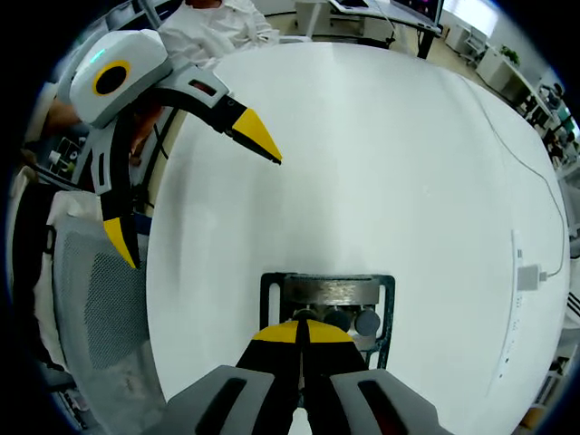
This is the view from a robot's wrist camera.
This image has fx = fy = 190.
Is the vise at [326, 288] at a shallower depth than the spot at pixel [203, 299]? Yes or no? Yes
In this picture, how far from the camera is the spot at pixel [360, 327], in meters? 0.116 meters
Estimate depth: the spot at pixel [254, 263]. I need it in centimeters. 19.6 centimeters
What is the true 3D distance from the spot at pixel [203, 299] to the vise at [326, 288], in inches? 5.7 inches
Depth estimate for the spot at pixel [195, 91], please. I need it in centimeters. 9.9 centimeters
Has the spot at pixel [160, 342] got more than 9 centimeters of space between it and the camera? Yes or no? Yes
